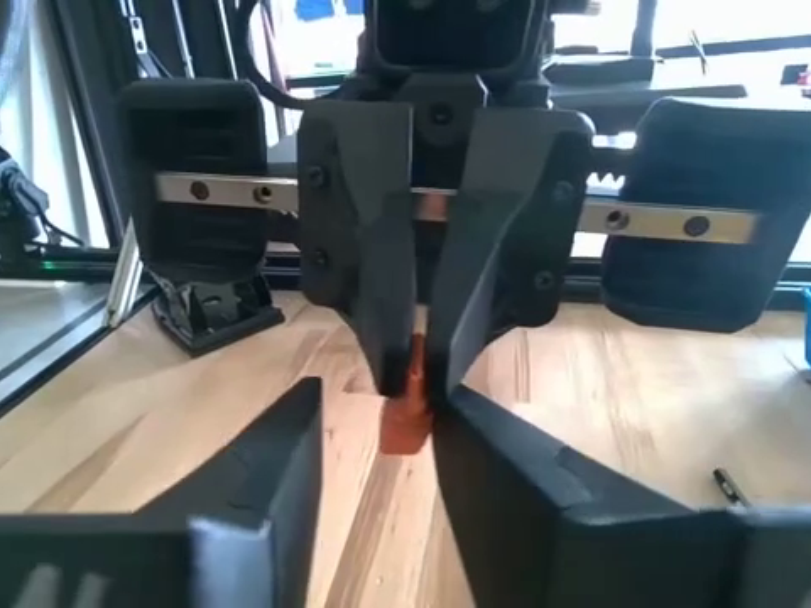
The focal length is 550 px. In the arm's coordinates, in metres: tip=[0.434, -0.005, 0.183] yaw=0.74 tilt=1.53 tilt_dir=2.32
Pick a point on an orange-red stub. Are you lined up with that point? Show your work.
Orange-red stub: at (406, 423)
Spot straight below the gripper: (384, 396)
Error right in the image: about 0.003 m
Error up in the image: about -0.006 m
Image right, in the arm's axes = (cos(yaw), sin(yaw)) = (cos(0.74), sin(0.74)) = (0.738, 0.674)
Image up, in the arm's axes = (-sin(yaw), cos(yaw)) = (-0.674, 0.738)
Move = error right * image right + error up * image up = 0.003 * (0.738, 0.674) + (-0.006) * (-0.674, 0.738) = (0.006, -0.002) m
Goal = tip + move = (0.434, -0.005) + (0.006, -0.002) = (0.440, -0.007) m
Length of the move = sqrt(0.006^2 + (-0.002)^2) = 0.006 m
Lined up (within 0.02 m)? 0.006 < 0.02, so yes
